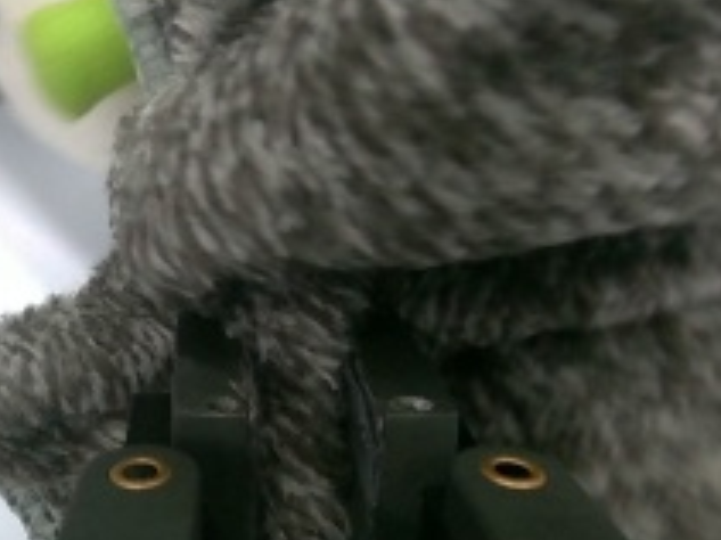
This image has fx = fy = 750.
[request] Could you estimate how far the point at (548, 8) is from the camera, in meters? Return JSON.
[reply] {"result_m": 0.079}
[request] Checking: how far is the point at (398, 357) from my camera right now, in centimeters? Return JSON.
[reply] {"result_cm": 8.2}
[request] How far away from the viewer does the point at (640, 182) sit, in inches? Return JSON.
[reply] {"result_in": 2.9}
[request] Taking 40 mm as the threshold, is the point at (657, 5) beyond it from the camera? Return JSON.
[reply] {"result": true}
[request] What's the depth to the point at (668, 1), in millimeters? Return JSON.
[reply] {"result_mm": 72}
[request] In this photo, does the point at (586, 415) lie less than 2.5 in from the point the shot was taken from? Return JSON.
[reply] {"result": false}
